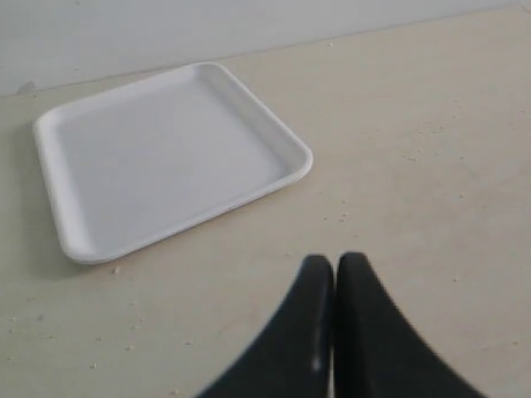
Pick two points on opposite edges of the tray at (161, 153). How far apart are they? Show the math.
Physical size ~ 20.0 cm
Edges: (48, 198), (267, 107)
Size in pixels = sqrt((267 - 48)**2 + (198 - 107)**2) = 237 px
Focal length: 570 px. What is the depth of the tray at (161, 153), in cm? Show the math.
Depth = focal length * physical size / size in pixels = 570 * 20.0 / 237 = 48.1 cm
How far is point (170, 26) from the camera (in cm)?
63.6
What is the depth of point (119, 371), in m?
0.326
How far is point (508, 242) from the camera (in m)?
0.379
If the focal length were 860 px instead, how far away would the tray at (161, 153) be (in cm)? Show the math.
Depth = focal length * physical size / size in pixels = 860 * 20.0 / 237 = 72.6 cm
